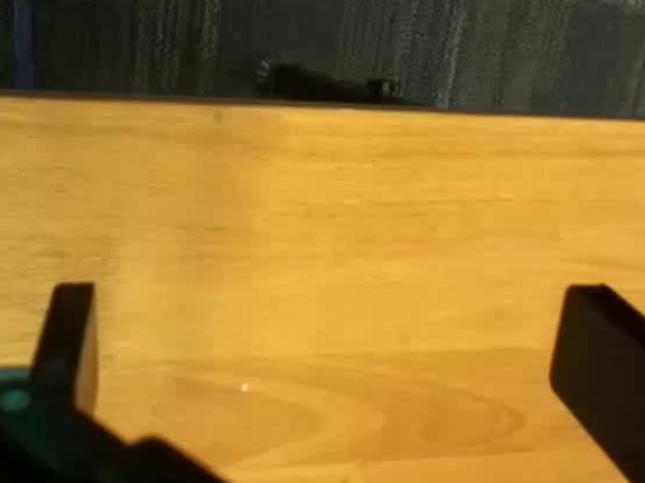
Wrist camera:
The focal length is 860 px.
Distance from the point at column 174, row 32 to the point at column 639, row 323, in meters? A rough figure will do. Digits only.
1.12
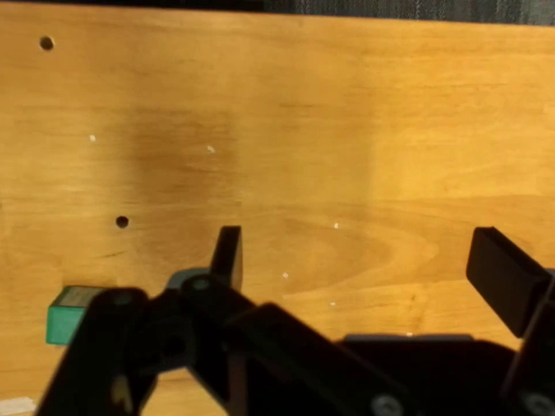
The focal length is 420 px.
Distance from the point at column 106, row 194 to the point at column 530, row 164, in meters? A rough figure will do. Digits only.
0.36
